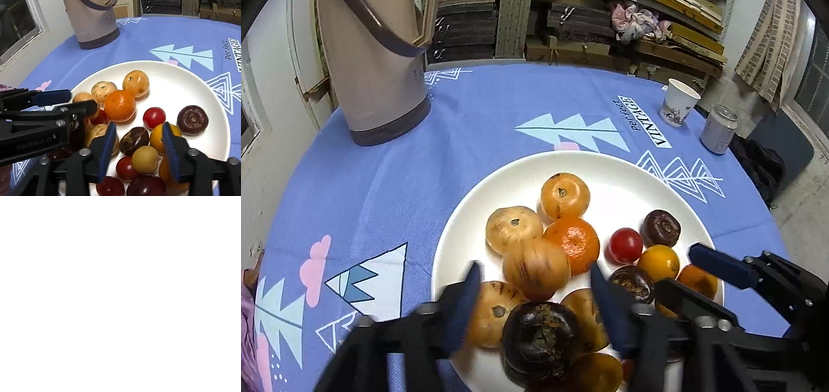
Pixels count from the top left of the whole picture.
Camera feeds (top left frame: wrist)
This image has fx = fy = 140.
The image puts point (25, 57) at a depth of 1.050 m.
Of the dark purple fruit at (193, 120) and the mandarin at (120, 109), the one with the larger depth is the mandarin.
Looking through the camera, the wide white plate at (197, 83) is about 0.186 m away.
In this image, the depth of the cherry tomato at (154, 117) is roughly 0.169 m.
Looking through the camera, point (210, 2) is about 0.875 m away.
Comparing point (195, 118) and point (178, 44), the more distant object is point (178, 44).
